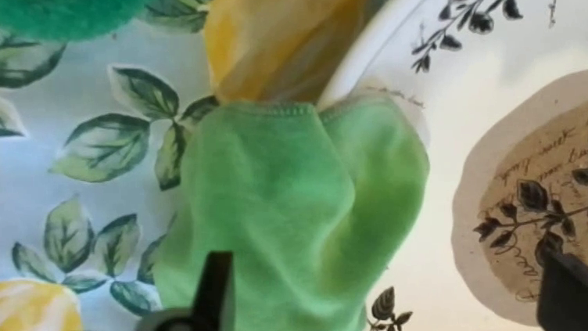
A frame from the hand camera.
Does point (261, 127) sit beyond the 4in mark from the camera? yes
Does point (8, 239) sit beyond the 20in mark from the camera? no
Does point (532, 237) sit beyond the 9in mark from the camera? yes
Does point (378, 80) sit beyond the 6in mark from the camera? yes
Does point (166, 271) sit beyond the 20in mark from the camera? no
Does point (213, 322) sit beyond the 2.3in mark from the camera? yes
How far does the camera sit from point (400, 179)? It's about 9.2in away.
